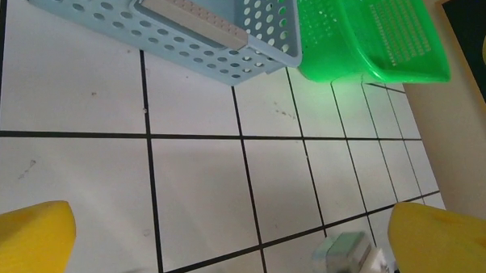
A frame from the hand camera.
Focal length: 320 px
<question>In the image seen by the wrist camera, must the arm shift upward or downward to aim at the blue basket at pixel [171, 10]?</question>
<answer>up</answer>
<question>Is the target, the blue basket at pixel [171, 10], left or right of where the fingers are?</question>
<answer>left</answer>
<question>How far to go forward till I'm level with the blue basket at pixel [171, 10]? In cm, please. Number only.</question>
<answer>13.7</answer>
